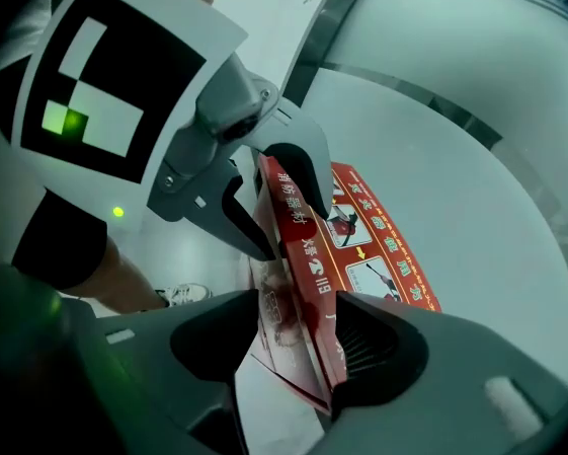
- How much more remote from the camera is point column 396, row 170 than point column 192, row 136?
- 19.5 centimetres
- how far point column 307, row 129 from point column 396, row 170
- 30.9 centimetres
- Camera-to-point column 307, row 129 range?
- 10.3 centimetres
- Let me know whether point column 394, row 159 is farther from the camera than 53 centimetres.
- no
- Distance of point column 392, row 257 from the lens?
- 16.0 centimetres
